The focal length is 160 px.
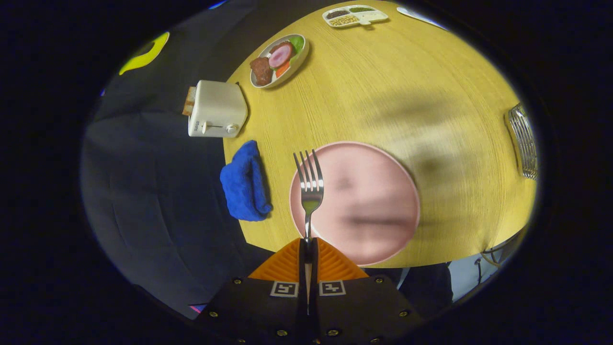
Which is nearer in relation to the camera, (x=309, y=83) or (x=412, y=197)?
(x=412, y=197)

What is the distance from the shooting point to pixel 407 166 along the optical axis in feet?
0.567

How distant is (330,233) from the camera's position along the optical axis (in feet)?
0.804

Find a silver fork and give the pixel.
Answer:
(310, 184)

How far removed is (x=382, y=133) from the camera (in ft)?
0.611

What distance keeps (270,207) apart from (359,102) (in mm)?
295

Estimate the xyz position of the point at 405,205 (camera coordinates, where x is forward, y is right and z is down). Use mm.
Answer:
(166, 118, 38)

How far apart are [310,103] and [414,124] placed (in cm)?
17.7

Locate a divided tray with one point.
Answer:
(355,16)

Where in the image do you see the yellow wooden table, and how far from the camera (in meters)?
(383, 86), 0.167 meters

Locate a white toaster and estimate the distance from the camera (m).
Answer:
(216, 109), 0.288 m

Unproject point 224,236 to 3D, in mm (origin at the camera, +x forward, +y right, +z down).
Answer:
(615, -403, 312)

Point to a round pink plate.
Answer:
(374,167)

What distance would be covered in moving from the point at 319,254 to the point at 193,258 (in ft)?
2.348

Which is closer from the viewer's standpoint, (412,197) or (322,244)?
(322,244)

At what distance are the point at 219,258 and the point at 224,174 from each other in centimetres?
51.9

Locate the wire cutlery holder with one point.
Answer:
[523, 141]

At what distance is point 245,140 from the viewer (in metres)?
0.389

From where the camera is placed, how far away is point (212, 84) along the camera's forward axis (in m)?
0.306

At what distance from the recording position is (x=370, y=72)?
17.1 cm

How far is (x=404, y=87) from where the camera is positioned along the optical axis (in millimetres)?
149

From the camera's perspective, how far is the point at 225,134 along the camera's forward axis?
361mm

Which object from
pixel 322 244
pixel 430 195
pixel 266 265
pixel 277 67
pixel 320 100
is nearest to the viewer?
pixel 266 265
